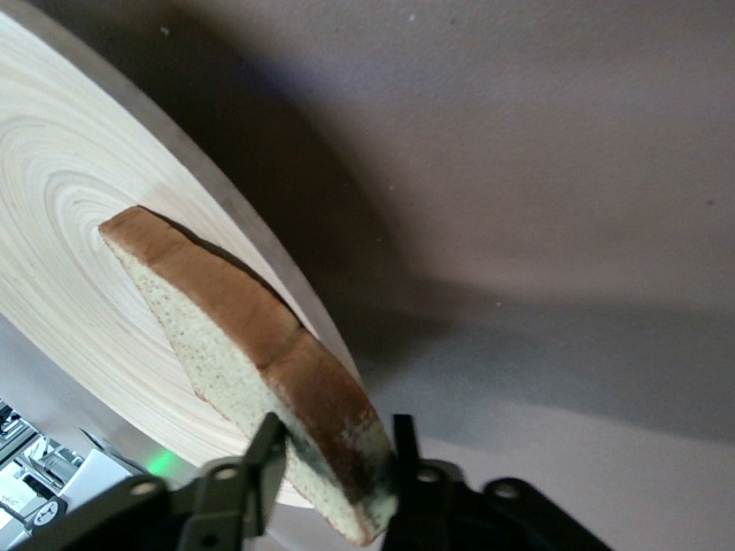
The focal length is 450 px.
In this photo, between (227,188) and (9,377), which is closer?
(227,188)

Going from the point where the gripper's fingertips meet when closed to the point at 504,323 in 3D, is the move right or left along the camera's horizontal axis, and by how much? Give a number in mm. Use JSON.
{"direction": "right", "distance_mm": 54}

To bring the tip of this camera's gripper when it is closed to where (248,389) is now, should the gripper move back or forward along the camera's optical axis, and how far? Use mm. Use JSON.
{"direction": "back", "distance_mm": 21}

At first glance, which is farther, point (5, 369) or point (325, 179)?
point (5, 369)

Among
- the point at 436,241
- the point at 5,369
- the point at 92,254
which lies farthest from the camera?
the point at 5,369

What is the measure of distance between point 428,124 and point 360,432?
0.294 feet

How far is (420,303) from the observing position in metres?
0.157

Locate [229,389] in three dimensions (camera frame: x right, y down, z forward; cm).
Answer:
(-5.1, 4.1, 16.0)

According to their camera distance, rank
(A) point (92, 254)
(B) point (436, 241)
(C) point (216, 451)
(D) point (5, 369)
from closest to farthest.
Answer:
(B) point (436, 241) → (A) point (92, 254) → (C) point (216, 451) → (D) point (5, 369)

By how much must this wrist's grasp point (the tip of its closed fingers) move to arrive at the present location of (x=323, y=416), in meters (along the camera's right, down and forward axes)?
(-0.003, -0.020, -0.037)

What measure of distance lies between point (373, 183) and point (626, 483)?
144 millimetres

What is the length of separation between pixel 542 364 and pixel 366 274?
6.7 cm

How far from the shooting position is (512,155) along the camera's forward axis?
10.9cm

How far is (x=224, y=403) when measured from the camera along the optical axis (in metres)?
0.175

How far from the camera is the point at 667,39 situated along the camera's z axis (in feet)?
0.269

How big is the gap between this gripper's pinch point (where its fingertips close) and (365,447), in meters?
0.033

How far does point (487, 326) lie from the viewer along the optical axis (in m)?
0.149

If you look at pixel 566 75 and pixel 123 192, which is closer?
pixel 566 75

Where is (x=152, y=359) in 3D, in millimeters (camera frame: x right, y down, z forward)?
(-136, 52, 276)

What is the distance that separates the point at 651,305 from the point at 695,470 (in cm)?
6.9

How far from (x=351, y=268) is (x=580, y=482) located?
12.5 cm

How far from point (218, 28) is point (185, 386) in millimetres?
215

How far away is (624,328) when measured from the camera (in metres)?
0.124

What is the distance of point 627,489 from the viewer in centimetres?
16.5

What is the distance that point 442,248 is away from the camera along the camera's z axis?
13.8cm

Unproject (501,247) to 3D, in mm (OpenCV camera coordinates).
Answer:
(37, -9, 127)

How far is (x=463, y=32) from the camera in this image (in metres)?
0.098
